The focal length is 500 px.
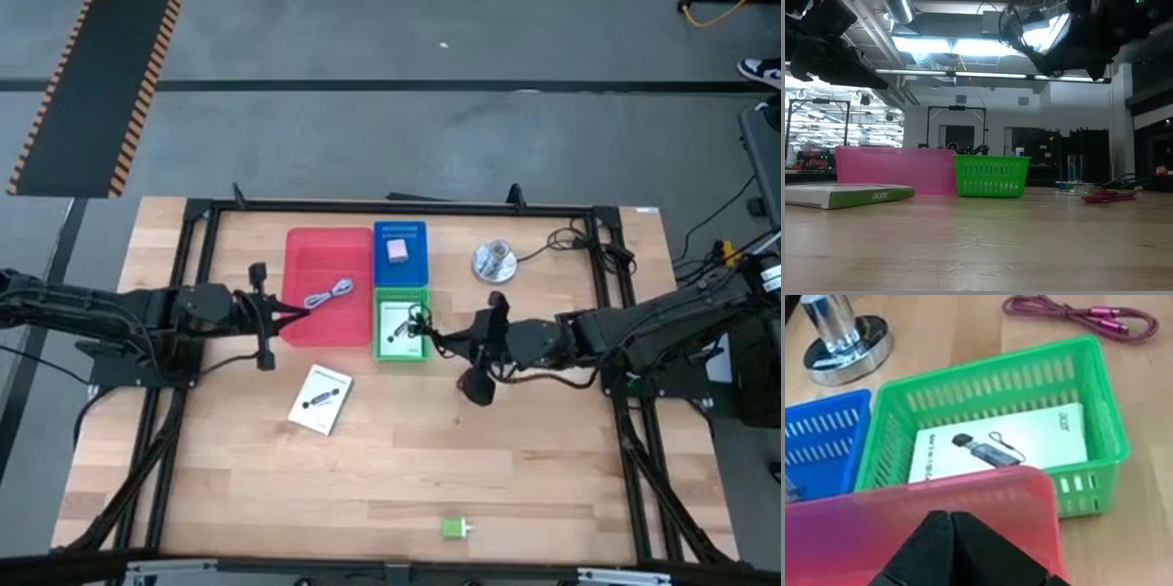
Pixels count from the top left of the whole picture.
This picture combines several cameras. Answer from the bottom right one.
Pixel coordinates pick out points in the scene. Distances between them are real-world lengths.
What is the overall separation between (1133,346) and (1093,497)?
0.167 m

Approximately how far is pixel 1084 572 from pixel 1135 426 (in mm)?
114

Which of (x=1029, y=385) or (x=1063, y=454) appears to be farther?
(x=1029, y=385)

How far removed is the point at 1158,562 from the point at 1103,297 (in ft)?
0.892

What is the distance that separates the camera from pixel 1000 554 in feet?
0.274

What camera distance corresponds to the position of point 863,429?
12.92 inches

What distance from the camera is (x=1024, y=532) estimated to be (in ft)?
0.913

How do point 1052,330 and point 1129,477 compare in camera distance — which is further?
point 1052,330

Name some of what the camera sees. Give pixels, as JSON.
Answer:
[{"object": "dark red cable", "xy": [1079, 317]}]

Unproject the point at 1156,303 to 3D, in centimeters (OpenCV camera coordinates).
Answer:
(14.4, -11.3, 43.8)

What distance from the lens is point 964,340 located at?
481 millimetres

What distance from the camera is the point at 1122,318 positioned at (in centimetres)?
43.5

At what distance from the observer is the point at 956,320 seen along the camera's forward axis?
51.2cm

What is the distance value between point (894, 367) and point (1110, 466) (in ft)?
0.911

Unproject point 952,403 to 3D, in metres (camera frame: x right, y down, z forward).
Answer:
(-0.021, -0.027, 0.363)

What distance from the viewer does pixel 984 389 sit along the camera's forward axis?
0.356 m

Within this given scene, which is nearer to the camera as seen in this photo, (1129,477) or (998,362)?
(1129,477)

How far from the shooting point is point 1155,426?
341mm
